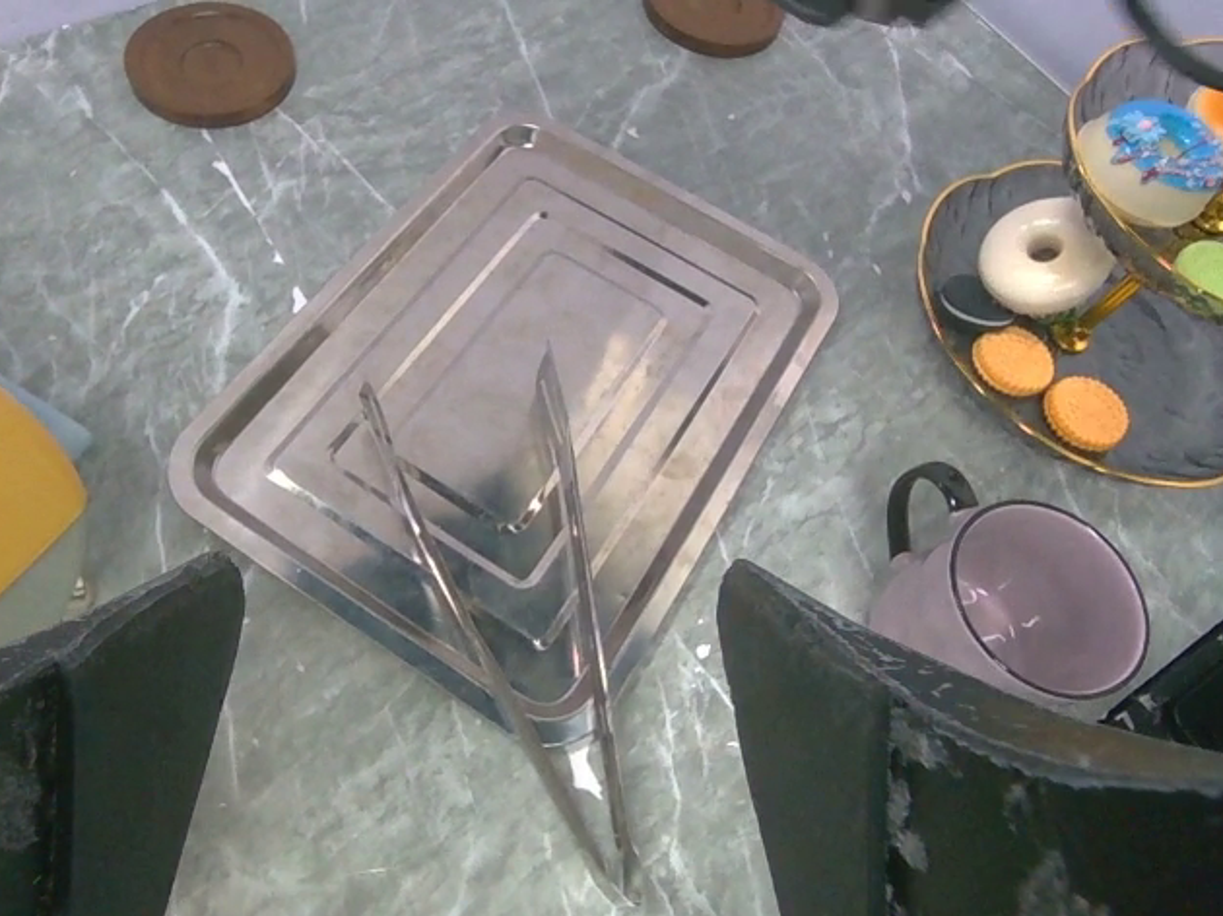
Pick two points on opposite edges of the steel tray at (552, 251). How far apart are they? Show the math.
Physical size ≈ 25.8 cm
Edges: (333, 279), (711, 531)
Apparent size = √((711 - 333)² + (531 - 279)²) = 454 px
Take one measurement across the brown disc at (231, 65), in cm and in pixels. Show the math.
Physical size ≈ 10.9 cm
Edges: (125, 65), (294, 65)
Apparent size = 294 - 125 = 169 px
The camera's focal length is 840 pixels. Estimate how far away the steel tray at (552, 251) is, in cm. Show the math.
Depth = focal length × physical size / apparent size = 840 × 25.8 / 454 = 47.7 cm
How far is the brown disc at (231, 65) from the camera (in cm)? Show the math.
Depth = focal length × physical size / apparent size = 840 × 10.9 / 169 = 54.2 cm
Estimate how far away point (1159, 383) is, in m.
0.52
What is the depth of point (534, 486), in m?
0.45
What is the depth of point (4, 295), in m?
0.47
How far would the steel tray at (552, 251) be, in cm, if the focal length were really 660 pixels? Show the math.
Depth = focal length × physical size / apparent size = 660 × 25.8 / 454 = 37.5 cm
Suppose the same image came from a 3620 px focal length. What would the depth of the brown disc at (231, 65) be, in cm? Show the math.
Depth = focal length × physical size / apparent size = 3620 × 10.9 / 169 = 233.5 cm
